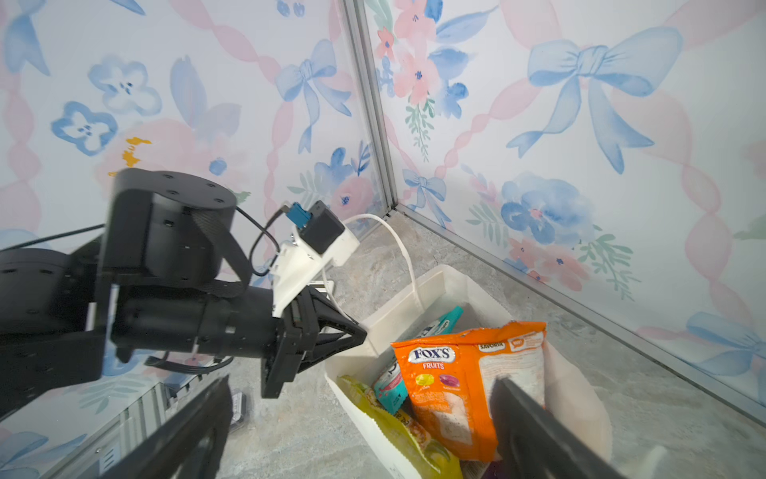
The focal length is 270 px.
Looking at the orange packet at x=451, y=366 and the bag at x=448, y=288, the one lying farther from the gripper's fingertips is the bag.
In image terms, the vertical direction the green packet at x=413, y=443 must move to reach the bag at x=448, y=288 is up.
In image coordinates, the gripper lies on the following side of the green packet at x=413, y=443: left.
